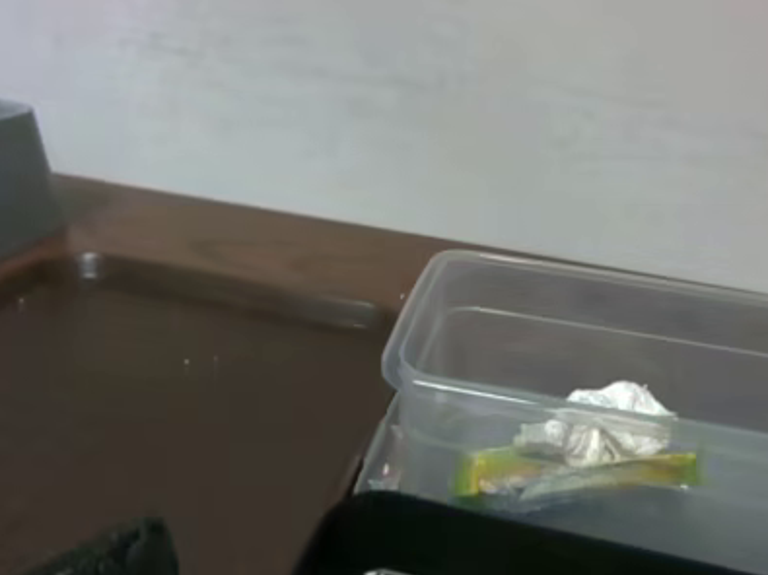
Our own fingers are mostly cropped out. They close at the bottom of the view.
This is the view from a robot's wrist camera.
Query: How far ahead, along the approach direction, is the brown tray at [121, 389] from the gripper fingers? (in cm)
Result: It's 25.1 cm.
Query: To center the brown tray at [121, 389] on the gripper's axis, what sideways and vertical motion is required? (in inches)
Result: It's 8.2 in to the left and 4.4 in down in the gripper's frame.
